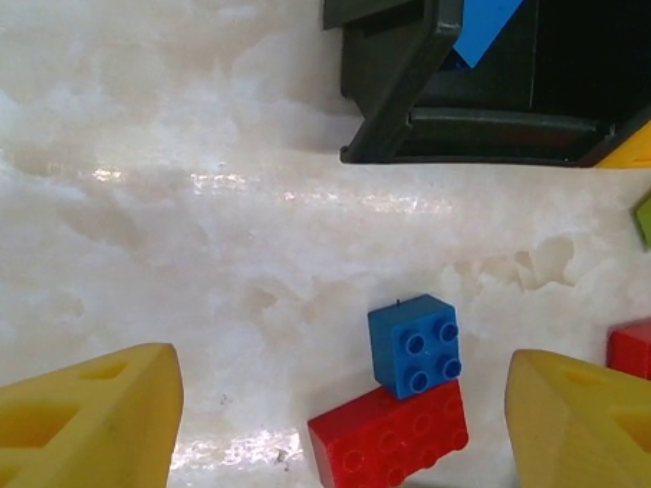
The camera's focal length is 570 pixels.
What's the distance between the red lego @ x=375, y=438 and the black container @ x=610, y=35, in meters? Tell me briefly.
Answer:
About 0.188 m apart.
Is the blue brick @ x=414, y=330 small enough across to fit a 0.02 m opening?
Answer:
No.
So how far away from us is the black container @ x=610, y=35 in this picture, in meters? Answer in a sentence.
Answer:
It's 0.229 m away.
